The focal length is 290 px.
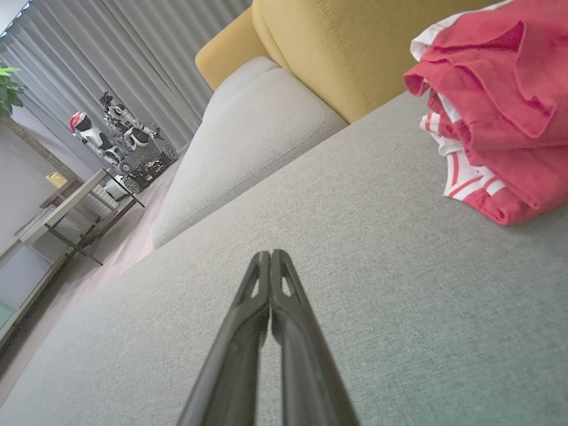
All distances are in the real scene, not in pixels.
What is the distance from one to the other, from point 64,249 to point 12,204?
0.727 metres

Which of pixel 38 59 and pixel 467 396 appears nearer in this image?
pixel 467 396

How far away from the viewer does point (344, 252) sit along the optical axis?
0.796 feet

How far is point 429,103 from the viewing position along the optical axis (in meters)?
0.235

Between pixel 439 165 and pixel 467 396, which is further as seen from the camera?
pixel 439 165

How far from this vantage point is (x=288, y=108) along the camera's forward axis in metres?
0.769

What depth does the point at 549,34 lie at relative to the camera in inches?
6.48

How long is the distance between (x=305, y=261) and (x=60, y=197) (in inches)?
126.74

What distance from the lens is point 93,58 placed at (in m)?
3.247

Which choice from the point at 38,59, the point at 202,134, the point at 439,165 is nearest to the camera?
the point at 439,165

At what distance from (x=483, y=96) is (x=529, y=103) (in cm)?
2.1

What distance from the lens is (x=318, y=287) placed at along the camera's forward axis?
231mm

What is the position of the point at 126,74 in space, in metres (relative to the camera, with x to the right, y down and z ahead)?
(-1.825, -1.605, 3.377)

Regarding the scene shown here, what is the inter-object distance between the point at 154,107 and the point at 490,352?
4070 mm

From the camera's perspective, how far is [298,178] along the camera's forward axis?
1.282ft

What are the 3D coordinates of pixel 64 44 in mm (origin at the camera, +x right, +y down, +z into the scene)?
(-2418, -1872, 3140)

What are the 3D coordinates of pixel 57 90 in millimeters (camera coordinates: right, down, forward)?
(-2665, -1447, 3331)

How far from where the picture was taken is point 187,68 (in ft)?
11.331

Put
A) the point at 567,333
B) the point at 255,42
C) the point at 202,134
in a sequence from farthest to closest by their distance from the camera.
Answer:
the point at 255,42 > the point at 202,134 > the point at 567,333

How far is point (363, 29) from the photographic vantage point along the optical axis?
484mm

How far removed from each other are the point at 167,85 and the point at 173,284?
3.742 metres

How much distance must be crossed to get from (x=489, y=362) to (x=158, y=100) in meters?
4.046

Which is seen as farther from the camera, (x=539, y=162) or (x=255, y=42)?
(x=255, y=42)
